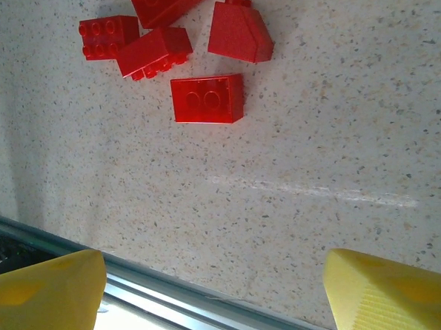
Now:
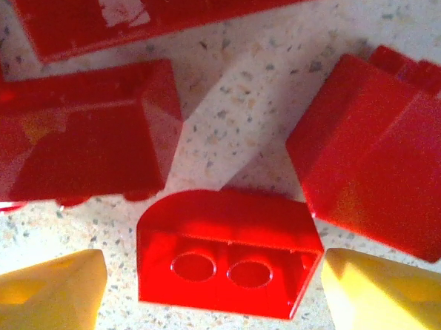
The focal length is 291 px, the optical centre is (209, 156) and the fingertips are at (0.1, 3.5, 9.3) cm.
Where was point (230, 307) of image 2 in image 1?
[208, 120]
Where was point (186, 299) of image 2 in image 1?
[192, 118]
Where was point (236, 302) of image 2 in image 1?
[210, 117]
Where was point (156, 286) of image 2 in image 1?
[181, 114]
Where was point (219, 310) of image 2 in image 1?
[204, 122]
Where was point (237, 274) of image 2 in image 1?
[207, 101]
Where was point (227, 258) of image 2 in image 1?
[202, 92]
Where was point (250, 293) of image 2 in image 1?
[214, 111]
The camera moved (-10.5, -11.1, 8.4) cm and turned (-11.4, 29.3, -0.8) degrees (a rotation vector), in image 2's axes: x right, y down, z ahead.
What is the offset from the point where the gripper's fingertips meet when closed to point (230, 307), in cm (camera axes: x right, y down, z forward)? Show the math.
Same point in image 1: (208, 120)
Lens distortion: small
Corrected for the turn = (208, 120) rotated by (11.4, -29.3, 0.8) degrees = (40, 46)
Disparity in y = 46 - 307 = -261 px
Pixels from centre = 46 - 156 = -110 px
Depth = (focal length * move down - pixels from centre * move ahead) / disparity = (291 * (-11.1) - (-110) * 8.4) / (-261) = (-3230.1 - (-924)) / (-261) = -2306.1 / (-261) = 8.8 cm
Right of the camera = (x - centre x) * depth / focal length = (230 - 209) * 8.8 / 291 = 0.6 cm
Down from the camera = (y - centre y) * depth / focal length = (307 - 156) * 8.8 / 291 = 4.6 cm
From the fingertips = (right, down, depth) - fingertips = (0.6, 4.6, 8.8) - (0.1, 3.5, 9.3) = (0.5, 1.1, -0.5) cm
Between the fingers? yes
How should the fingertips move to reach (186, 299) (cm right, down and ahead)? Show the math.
Same point in image 1: (192, 118)
Lens distortion: small
Corrected for the turn = (192, 118) rotated by (11.4, -29.3, 0.8) degrees = (17, 40)
Disparity in y = 40 - 299 = -259 px
Pixels from centre = 40 - 156 = -116 px
Depth = (focal length * move down - pixels from centre * move ahead) / disparity = (291 * (-11.1) - (-116) * 8.4) / (-259) = (-3230.1 - (-974.4)) / (-259) = -2255.7 / (-259) = 8.7 cm
Right of the camera = (x - centre x) * depth / focal length = (186 - 209) * 8.7 / 291 = -0.7 cm
Down from the camera = (y - centre y) * depth / focal length = (299 - 156) * 8.7 / 291 = 4.3 cm
From the fingertips = (right, down, depth) - fingertips = (-0.7, 4.3, 8.7) - (0.1, 3.5, 9.3) = (-0.8, 0.8, -0.6) cm
Between the fingers? yes
